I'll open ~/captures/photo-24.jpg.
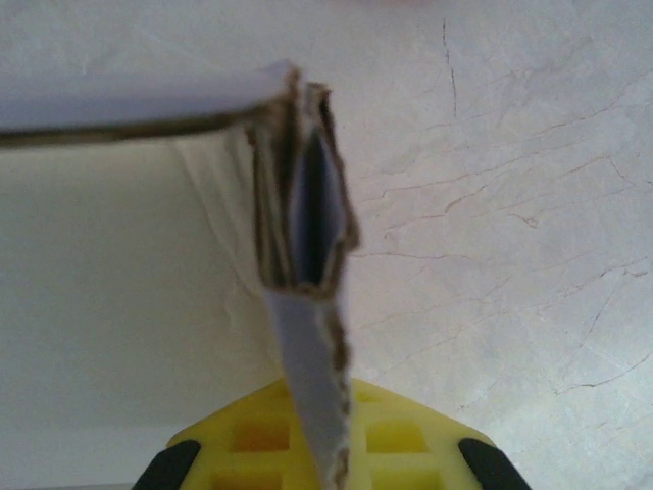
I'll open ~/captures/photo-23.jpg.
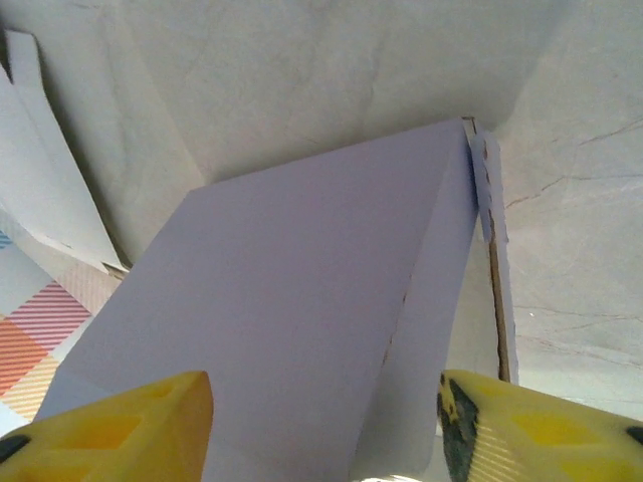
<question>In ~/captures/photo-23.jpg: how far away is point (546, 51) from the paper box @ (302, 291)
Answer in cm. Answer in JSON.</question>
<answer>{"value_cm": 12.2}</answer>
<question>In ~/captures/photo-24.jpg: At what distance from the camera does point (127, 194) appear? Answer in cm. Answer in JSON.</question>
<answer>{"value_cm": 15.4}</answer>
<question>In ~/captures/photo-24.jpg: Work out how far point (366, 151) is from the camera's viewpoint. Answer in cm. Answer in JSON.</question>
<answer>{"value_cm": 18.2}</answer>
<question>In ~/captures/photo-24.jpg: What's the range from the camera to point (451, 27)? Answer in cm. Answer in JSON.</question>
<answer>{"value_cm": 19.0}</answer>
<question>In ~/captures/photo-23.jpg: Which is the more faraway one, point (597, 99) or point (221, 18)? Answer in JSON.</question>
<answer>{"value": "point (221, 18)"}</answer>
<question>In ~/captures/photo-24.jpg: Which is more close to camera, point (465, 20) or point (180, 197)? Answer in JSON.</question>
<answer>{"value": "point (180, 197)"}</answer>
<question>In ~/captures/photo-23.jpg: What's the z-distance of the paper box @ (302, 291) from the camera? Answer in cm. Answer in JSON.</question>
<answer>{"value_cm": 13.5}</answer>
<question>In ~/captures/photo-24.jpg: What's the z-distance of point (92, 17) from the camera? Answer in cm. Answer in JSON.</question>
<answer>{"value_cm": 14.5}</answer>
